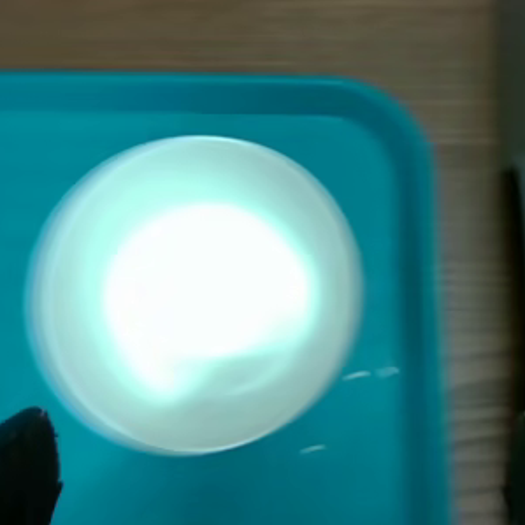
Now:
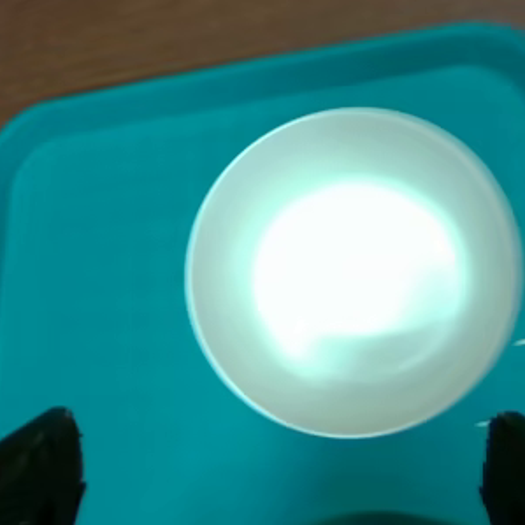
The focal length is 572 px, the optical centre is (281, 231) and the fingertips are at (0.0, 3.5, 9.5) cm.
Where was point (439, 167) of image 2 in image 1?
[301, 204]
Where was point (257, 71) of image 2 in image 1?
[138, 84]
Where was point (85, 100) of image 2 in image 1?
out of view
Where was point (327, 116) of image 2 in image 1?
[202, 141]
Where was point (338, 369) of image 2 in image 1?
[182, 386]
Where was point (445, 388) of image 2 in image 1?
[279, 410]
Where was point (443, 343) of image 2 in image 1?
[285, 367]
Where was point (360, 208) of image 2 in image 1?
[223, 232]
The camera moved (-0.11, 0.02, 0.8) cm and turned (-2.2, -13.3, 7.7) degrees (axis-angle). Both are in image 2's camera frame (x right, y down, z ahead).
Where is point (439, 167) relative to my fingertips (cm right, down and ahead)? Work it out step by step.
Same point in image 1: (301, 204)
Lens distortion: small
With the camera's turn undone = (301, 204) rotated by (2.2, 13.3, -7.7) degrees = (432, 169)
Disparity in x = 432 - 439 = -7 px, too small to triangulate
Depth by eye ≈ 22.2 cm
Right of the camera = (x - centre x) * depth / focal length = (439 - 281) * 22.2 / 572 = 6.1 cm
Down from the camera = (y - centre y) * depth / focal length = (167 - 231) * 22.2 / 572 = -2.5 cm
From the fingertips = (right, down, depth) - fingertips = (6.1, -2.5, 22.2) - (0.0, 3.5, 9.5) = (6.1, -6.0, 12.7) cm
If I closed now, would that point be between the fingertips? no
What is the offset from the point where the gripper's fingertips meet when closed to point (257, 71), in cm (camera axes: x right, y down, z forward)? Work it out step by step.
Same point in image 1: (138, 84)
Lens distortion: small
With the camera's turn undone = (138, 84) rotated by (2.2, 13.3, -7.7) degrees = (253, 77)
Disparity in y = 77 - 71 = 6 px, too small to triangulate
Depth by eye ≈ 28.6 cm
Right of the camera = (x - centre x) * depth / focal length = (257 - 281) * 28.6 / 572 = -1.2 cm
Down from the camera = (y - centre y) * depth / focal length = (71 - 231) * 28.6 / 572 = -8.0 cm
From the fingertips = (right, down, depth) - fingertips = (-1.2, -8.0, 28.6) - (0.0, 3.5, 9.5) = (-1.2, -11.5, 19.1) cm
If I closed now, would that point be between the fingertips? no
